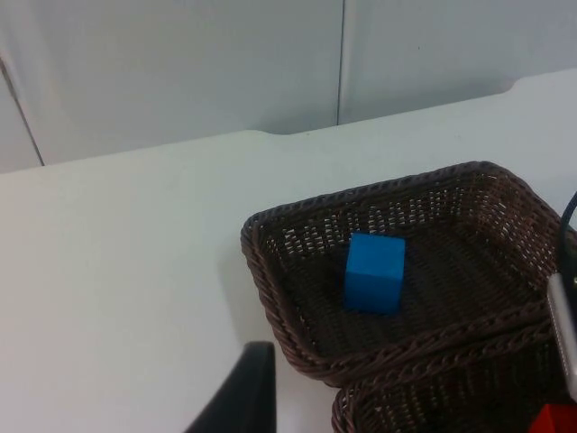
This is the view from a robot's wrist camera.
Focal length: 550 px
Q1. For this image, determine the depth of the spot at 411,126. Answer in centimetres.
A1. ~75.4 centimetres

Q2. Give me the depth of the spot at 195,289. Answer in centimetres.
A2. ~54.9 centimetres

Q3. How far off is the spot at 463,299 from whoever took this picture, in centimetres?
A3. ~51.8 centimetres

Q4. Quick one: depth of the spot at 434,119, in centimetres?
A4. ~76.7 centimetres

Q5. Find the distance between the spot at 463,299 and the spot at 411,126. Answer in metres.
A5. ~0.312 metres

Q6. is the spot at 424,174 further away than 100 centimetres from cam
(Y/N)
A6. N

